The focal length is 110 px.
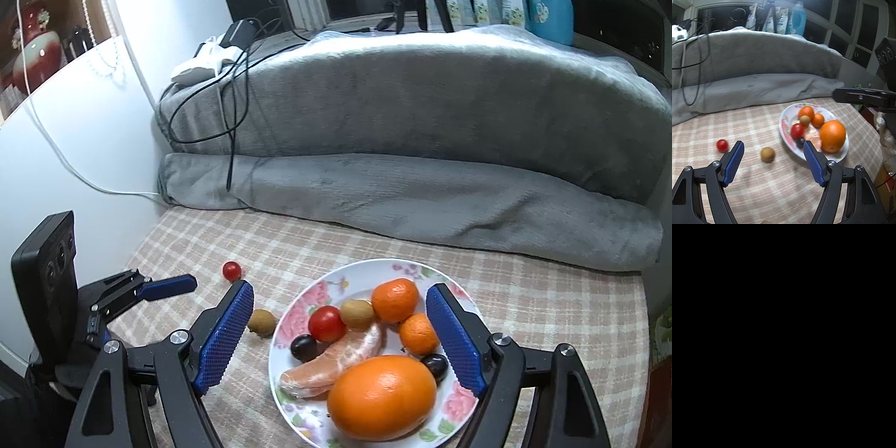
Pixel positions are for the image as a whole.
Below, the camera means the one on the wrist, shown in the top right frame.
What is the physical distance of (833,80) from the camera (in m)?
0.446

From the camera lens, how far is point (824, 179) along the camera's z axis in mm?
61

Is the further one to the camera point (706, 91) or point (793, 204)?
point (706, 91)

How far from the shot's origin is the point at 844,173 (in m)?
0.065

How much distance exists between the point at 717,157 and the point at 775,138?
0.132 meters

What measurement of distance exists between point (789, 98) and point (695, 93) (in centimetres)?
27.7

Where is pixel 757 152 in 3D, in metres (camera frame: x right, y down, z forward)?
(-0.051, 0.081, 0.195)

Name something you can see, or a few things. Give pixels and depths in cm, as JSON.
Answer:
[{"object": "brown longan", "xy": [767, 154], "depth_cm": 17.2}, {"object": "small red tomato", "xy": [722, 145], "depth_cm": 16.5}, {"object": "folded grey blanket", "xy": [741, 91], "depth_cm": 25.1}, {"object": "flowered white plate", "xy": [784, 128], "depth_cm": 21.8}]

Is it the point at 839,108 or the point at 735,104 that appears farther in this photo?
the point at 839,108

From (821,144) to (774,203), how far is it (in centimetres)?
14.7

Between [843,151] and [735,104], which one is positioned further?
[735,104]

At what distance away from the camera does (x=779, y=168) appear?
0.180m

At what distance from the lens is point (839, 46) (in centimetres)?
135.3

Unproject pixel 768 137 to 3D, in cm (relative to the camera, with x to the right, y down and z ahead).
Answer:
(-3.3, 5.6, 22.9)

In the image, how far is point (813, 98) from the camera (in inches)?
15.72

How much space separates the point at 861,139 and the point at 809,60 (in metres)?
0.331

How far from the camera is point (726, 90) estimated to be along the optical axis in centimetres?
23.0

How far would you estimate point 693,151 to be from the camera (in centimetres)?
14.7
